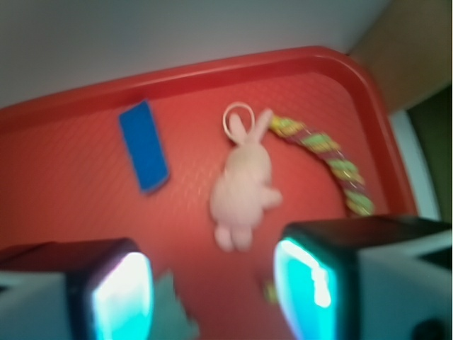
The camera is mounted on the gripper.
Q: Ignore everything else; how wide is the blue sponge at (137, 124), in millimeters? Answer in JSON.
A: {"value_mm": 26}
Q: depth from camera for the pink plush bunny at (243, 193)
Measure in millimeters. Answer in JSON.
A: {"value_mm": 156}
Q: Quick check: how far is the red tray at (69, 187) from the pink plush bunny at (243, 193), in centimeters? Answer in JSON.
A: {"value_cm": 14.2}
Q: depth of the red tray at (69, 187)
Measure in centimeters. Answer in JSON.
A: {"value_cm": 18.7}
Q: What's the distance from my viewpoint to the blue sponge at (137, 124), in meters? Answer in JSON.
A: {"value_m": 0.190}
